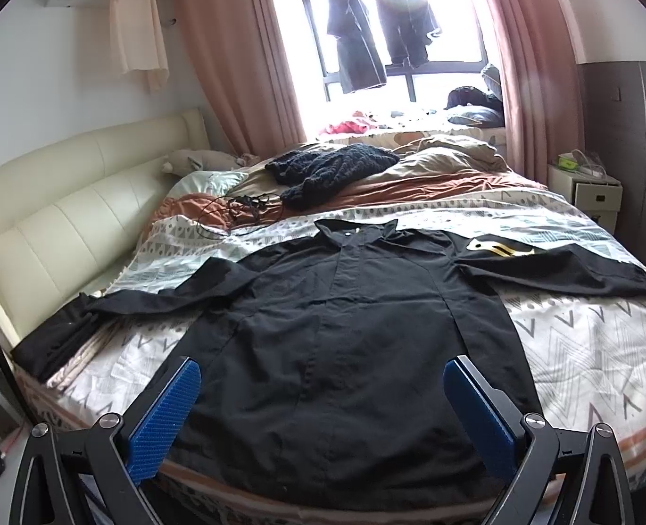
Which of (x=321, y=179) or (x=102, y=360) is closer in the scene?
(x=102, y=360)

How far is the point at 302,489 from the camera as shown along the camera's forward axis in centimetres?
23.4

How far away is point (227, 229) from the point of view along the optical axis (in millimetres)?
1117

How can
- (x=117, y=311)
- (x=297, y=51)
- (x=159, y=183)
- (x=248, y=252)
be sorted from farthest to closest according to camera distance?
(x=297, y=51) → (x=159, y=183) → (x=248, y=252) → (x=117, y=311)

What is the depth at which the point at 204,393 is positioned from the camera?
1.187 feet

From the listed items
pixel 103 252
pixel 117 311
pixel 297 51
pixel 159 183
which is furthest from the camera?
pixel 297 51

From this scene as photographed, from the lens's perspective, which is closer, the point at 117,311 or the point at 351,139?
the point at 117,311

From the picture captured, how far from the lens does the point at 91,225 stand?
93.8cm

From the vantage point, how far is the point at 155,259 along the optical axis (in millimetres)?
985

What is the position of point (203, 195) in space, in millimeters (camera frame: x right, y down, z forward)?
(-517, -298, 1178)

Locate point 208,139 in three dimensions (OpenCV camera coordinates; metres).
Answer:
(-0.785, -0.852, 1.779)

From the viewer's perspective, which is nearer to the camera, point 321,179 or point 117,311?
point 117,311

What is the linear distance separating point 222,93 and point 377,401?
6.343ft

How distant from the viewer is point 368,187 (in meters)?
1.069

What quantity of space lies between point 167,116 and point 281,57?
0.800m

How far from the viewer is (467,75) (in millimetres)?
1960

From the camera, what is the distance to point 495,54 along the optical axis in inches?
47.65

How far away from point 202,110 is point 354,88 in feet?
3.521

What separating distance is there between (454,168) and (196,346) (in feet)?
3.692

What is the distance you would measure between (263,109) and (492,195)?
1.419 metres

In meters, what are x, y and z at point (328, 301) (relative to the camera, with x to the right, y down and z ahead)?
(0.011, 0.071, 0.532)

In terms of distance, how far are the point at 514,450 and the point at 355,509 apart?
0.808 ft

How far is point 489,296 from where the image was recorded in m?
0.434
